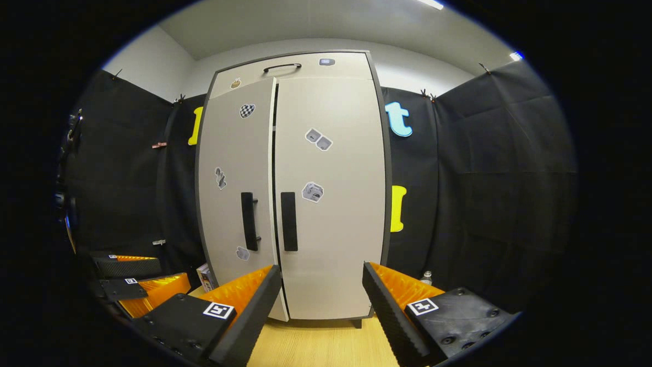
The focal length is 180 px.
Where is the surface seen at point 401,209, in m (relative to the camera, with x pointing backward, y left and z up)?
(-1.095, -0.505, -0.190)

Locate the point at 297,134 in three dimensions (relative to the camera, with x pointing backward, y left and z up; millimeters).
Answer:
(-374, 62, 123)

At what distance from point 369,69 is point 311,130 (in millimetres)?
308

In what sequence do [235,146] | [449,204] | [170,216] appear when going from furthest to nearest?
[449,204] → [170,216] → [235,146]

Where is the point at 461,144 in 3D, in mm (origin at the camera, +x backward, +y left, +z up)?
(-889, -897, 302)

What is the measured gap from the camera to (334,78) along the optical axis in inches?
15.53

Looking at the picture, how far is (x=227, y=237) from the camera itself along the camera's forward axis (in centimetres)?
36.9

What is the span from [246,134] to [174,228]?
1.020 metres

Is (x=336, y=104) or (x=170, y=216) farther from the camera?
(x=170, y=216)

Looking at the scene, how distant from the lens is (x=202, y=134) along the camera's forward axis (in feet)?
1.294

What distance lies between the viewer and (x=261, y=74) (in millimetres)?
416

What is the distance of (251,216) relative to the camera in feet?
1.115

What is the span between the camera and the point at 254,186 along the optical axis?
0.350 metres

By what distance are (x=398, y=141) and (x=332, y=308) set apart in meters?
1.124

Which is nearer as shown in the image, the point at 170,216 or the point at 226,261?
the point at 226,261

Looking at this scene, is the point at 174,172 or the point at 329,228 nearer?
the point at 329,228

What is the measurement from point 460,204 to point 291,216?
110.4 centimetres

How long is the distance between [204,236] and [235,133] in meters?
0.329

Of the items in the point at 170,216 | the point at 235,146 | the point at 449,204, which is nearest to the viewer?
the point at 235,146

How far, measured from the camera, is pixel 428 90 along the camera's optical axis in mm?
1163

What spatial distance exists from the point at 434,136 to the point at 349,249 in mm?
1234

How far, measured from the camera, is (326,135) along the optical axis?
37.9 cm

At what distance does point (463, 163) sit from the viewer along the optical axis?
0.878m
